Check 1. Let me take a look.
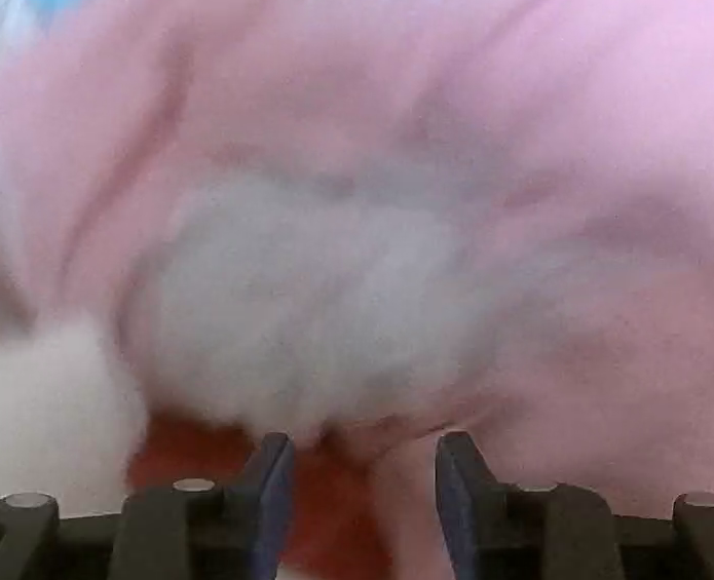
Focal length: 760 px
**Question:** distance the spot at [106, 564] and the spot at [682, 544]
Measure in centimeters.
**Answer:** 6.9

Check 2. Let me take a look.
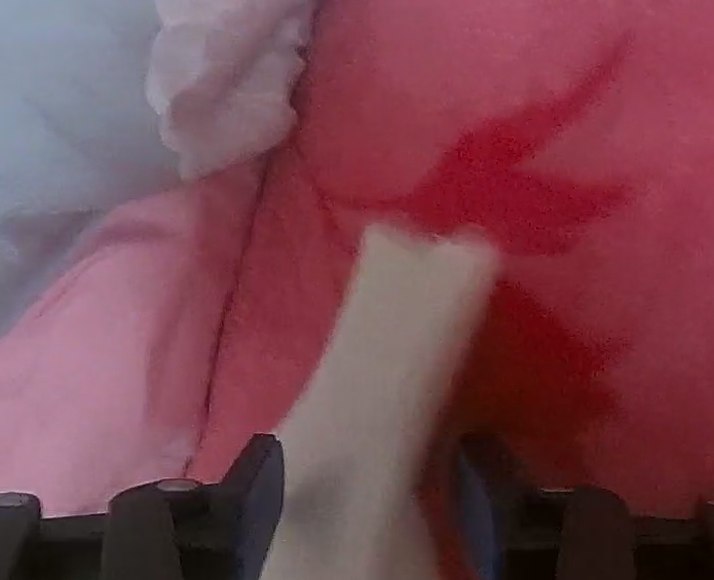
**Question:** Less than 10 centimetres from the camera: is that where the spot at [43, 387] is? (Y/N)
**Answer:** N

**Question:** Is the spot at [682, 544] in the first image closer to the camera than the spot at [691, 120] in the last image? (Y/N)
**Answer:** Y

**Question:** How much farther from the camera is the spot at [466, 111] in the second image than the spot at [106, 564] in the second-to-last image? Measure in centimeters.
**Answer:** 8.9

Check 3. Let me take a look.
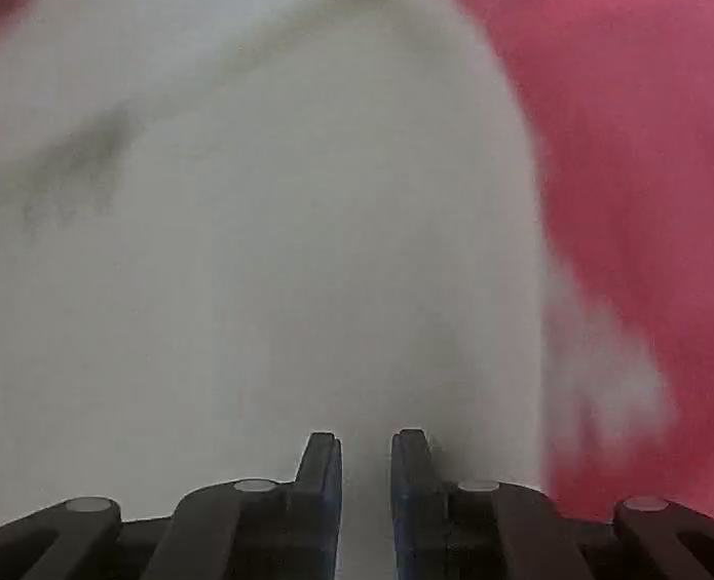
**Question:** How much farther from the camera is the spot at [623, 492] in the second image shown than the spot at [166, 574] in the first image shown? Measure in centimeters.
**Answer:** 3.6

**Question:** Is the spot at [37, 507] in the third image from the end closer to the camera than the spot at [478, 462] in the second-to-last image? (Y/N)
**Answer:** Y

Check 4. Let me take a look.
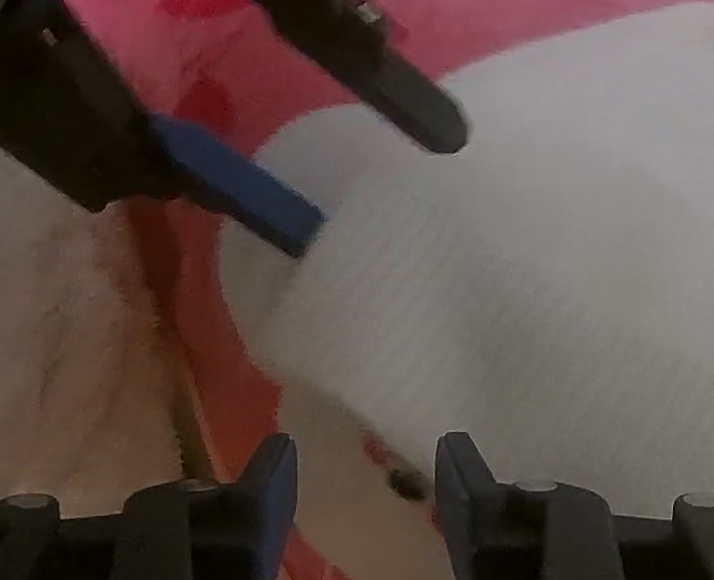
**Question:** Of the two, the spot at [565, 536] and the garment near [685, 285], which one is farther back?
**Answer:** garment near [685, 285]

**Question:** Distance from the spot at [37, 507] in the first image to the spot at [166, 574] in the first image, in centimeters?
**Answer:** 2.3

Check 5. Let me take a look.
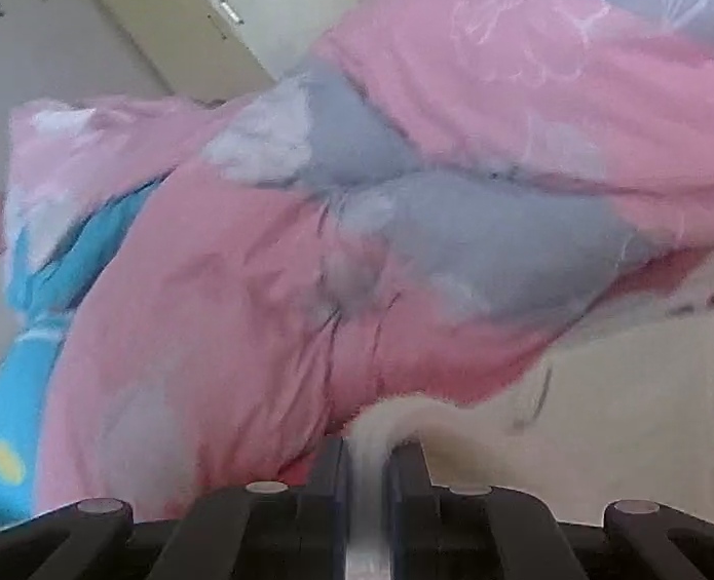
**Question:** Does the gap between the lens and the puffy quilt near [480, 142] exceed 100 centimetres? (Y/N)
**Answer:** N

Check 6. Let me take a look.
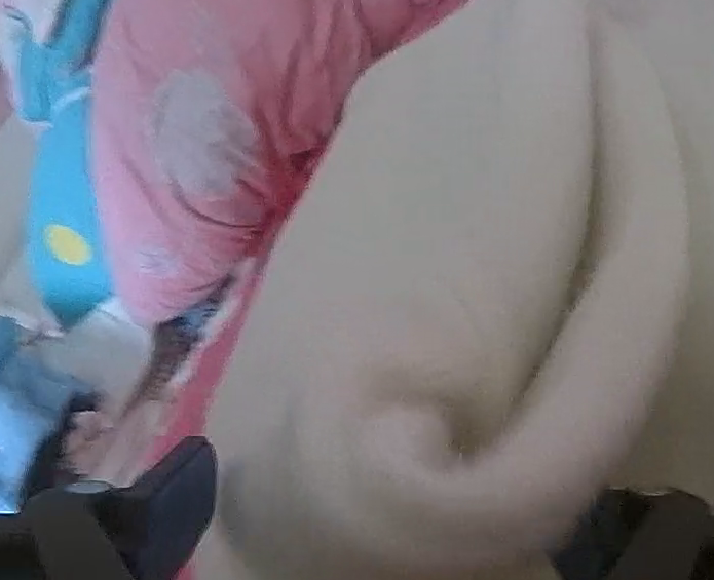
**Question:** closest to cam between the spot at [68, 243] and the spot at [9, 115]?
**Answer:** spot at [68, 243]

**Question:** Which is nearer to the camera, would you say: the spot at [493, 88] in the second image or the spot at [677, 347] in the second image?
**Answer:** spot at [677, 347] in the second image

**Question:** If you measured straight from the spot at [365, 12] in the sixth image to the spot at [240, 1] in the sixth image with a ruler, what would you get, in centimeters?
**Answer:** 10.1

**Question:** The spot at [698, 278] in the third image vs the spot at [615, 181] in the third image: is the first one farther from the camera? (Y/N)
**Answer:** N

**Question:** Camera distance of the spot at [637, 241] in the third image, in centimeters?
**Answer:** 18.3

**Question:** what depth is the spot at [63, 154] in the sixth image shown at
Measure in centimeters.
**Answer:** 75.7

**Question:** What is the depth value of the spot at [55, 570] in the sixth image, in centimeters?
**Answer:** 7.2

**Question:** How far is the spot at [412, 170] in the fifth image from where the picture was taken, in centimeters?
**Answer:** 55.0

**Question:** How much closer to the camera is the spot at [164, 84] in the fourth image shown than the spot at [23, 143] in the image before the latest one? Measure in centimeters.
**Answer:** 63.4

